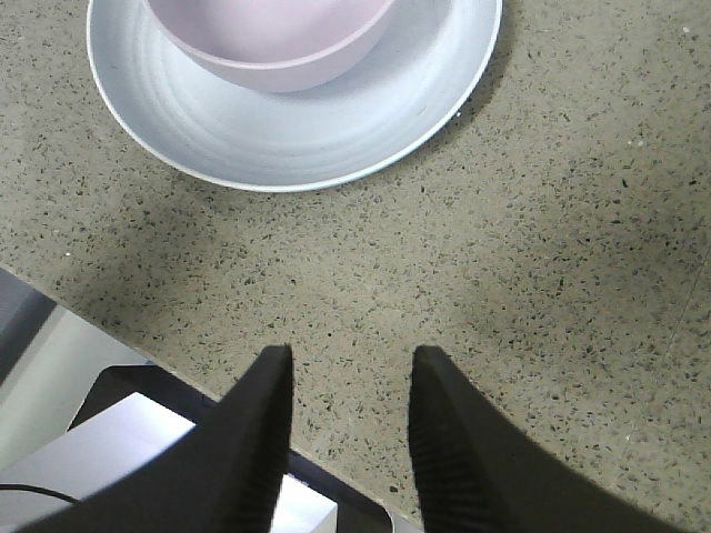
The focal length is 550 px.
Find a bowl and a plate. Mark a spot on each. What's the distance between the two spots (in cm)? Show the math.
Bowl: at (262, 44), depth ≈ 31.0 cm
Plate: at (331, 133), depth ≈ 29.1 cm
Offset in the image plane ≈ 6.7 cm
Depth offset = 31.0 - 29.1 = 1.9 cm
Total distance = √(offset in the image plane² + depth offset²) = √(6.7² + 1.9²) = 7.0 cm
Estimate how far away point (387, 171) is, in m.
0.289
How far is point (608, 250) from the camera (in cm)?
26.8
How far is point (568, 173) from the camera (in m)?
0.282
